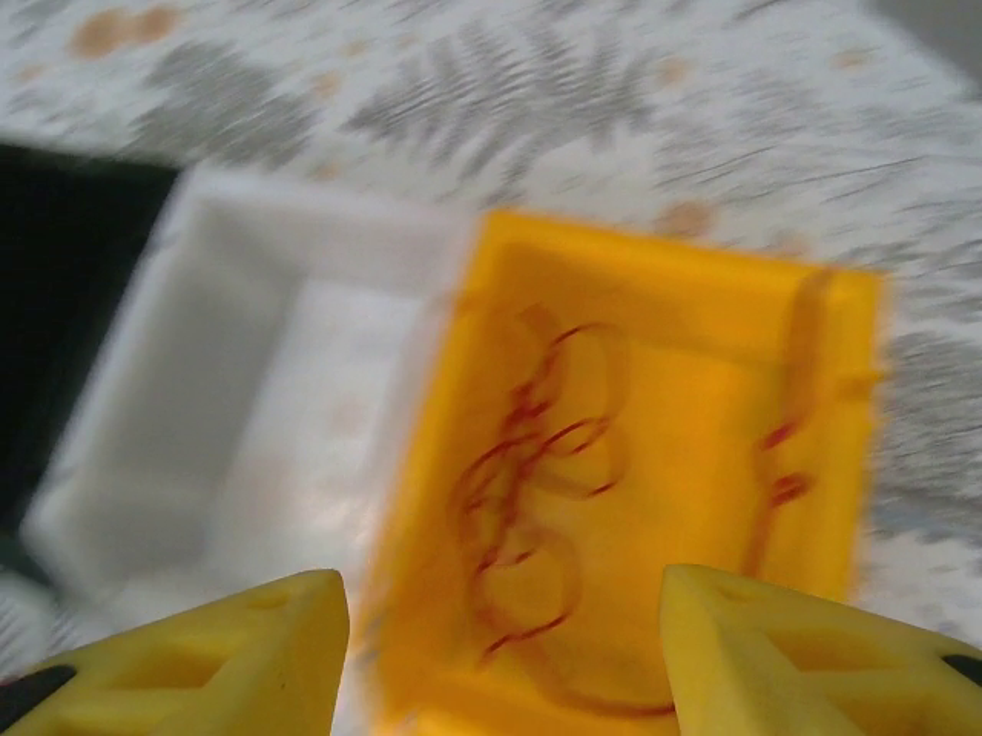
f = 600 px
To aim directly at the yellow bin at 675,253, the end effector must shift, in its own camera frame, up.
The left/right gap between the gripper fingers and the yellow bin at 675,253 measures 5.6 cm right.
Ignoring sideways offset, the yellow bin at 675,253 is ahead of the fingertips along the tool axis by 11.3 cm.
